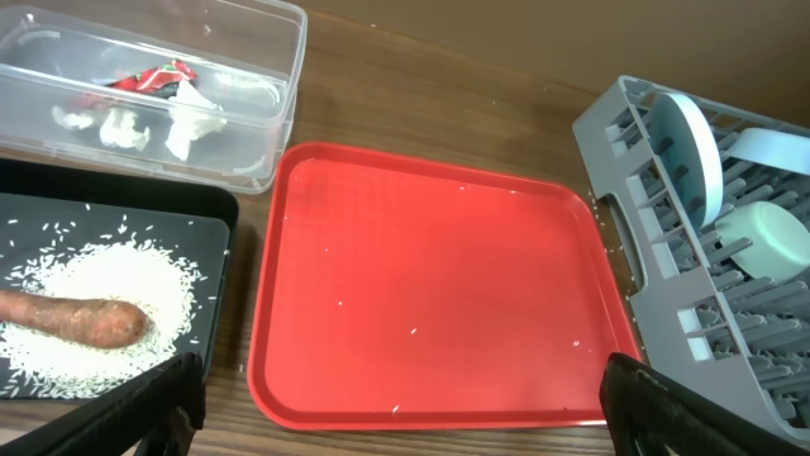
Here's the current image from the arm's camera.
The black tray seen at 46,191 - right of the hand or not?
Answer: No.
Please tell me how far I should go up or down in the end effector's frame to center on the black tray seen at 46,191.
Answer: 0.056 meters down.
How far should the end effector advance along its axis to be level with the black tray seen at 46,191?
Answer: About 0.265 meters.
